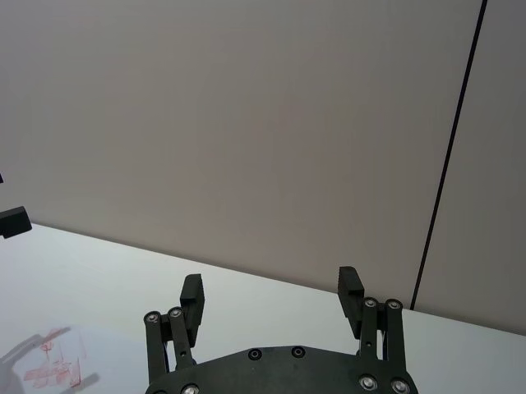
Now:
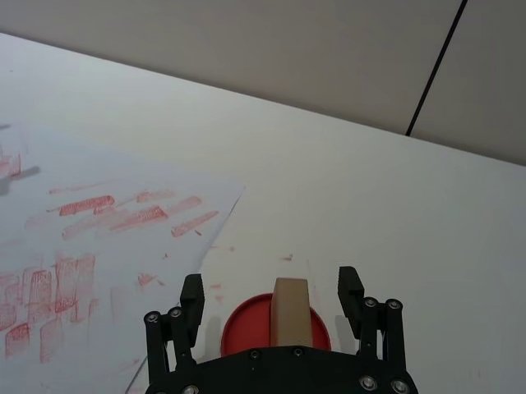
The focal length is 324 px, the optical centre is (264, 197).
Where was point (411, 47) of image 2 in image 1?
[399, 240]
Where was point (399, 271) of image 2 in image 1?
out of view
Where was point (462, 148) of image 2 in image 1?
[459, 317]
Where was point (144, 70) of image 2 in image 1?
[173, 256]
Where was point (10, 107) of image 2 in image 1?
[61, 308]
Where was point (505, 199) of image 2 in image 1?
[513, 375]
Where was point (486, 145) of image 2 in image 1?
[479, 315]
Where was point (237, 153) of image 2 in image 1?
[266, 344]
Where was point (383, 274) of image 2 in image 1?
out of view
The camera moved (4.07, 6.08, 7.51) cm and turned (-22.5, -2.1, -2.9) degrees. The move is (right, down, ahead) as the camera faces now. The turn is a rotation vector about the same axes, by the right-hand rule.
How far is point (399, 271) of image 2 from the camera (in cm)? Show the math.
Match in image 1: out of view, so can't triangulate
Depth by eye ≈ 25.2 cm
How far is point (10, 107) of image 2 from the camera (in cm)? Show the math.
Match in image 1: (61, 308)
Lens distortion: small
Without the rotation = (61, 308) rotated by (22.5, 2.1, 2.9) degrees = (84, 167)
Disparity in x = 84 − 10 = 74 px
Pixels from centre = 84 − 264 = -180 px
Depth = (focal length × move right − pixels from centre × move ahead) ÷ disparity = (324 × 4.07 − (-180) × 7.51) ÷ 74 = (1318.68 − (-1351.8)) ÷ 74 = 2670.48 ÷ 74 = 36.1 cm
